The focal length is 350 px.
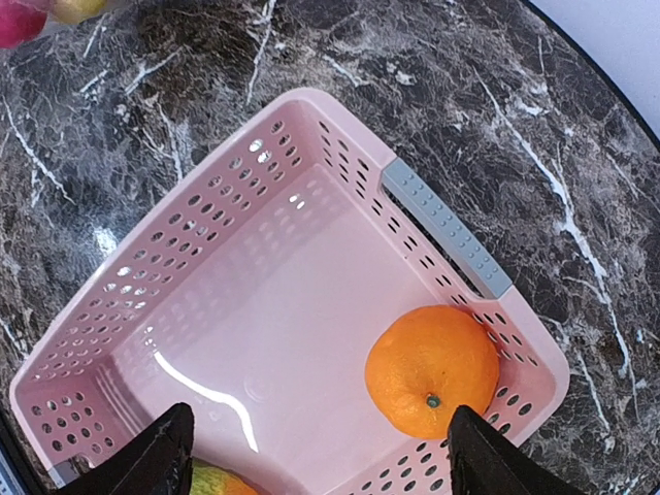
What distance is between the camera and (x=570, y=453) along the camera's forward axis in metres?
0.20

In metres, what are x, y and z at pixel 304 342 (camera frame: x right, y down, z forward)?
(-0.010, 0.063, 0.230)

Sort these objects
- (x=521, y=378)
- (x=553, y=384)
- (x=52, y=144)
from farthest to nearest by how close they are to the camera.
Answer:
(x=52, y=144), (x=521, y=378), (x=553, y=384)

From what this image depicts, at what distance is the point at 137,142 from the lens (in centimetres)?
27.3

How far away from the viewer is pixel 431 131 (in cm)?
24.3

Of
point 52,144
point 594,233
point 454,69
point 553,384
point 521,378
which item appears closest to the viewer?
point 553,384

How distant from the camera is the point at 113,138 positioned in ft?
0.91

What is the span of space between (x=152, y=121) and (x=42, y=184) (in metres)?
0.15

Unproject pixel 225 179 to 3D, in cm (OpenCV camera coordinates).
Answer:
(-5.2, -3.7, 18.6)

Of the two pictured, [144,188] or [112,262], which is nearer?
[112,262]

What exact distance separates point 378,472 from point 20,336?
36.1 cm

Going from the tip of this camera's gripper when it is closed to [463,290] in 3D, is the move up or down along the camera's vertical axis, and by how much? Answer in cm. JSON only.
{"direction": "up", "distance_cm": 3.0}

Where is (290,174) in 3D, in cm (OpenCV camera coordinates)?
(-2.0, -4.9, 23.4)

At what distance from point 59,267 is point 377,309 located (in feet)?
0.94

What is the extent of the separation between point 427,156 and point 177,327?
221 millimetres

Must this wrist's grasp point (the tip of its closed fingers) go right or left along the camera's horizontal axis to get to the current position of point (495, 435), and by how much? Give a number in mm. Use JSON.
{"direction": "right", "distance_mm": 43}

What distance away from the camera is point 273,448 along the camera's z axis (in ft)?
0.73

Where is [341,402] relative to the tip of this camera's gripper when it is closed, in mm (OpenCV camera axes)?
(14, 52, 128)

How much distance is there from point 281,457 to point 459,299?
0.16 m

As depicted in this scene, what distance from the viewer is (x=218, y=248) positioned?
0.806 ft

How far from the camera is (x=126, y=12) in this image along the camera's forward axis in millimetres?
304

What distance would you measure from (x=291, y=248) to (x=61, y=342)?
17.2 cm

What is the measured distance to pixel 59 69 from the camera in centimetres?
30.8

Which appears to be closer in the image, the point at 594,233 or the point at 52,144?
the point at 594,233

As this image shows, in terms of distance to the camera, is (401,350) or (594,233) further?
(594,233)

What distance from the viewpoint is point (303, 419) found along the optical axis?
22.3 centimetres

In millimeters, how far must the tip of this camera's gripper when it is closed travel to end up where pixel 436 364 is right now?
86
